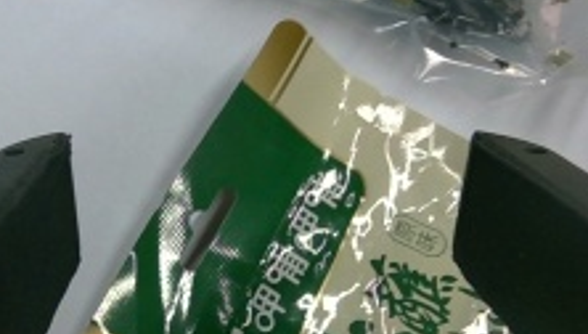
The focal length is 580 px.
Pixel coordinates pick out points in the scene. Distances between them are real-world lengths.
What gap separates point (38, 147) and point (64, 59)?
86 mm

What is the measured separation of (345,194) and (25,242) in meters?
0.102

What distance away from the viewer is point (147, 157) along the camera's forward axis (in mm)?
163

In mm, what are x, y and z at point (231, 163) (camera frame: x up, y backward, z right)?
(1, -151, -17)

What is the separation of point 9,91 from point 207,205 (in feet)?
0.235

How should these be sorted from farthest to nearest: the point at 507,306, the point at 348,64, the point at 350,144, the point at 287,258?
1. the point at 348,64
2. the point at 350,144
3. the point at 287,258
4. the point at 507,306

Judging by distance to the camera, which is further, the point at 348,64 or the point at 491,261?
the point at 348,64

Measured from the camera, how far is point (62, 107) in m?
0.164

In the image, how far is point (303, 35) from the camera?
0.552 feet

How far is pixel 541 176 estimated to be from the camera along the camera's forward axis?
0.092 m

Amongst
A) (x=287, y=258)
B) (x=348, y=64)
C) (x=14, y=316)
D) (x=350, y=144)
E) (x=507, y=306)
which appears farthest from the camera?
(x=348, y=64)

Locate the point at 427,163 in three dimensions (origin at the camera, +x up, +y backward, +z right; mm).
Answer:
(1, -182, 40)

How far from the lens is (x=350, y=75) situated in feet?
0.597

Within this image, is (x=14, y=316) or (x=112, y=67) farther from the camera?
(x=112, y=67)

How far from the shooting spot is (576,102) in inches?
8.27

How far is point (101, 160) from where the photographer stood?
6.29 inches

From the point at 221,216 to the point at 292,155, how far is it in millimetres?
28

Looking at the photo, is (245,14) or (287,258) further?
(245,14)

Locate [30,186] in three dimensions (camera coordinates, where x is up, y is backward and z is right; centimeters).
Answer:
(-0.3, -8.3, -4.0)

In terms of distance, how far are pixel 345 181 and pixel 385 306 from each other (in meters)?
0.036

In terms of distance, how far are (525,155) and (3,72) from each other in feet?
0.470

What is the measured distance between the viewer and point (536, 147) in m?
0.103

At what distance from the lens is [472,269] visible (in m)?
0.106
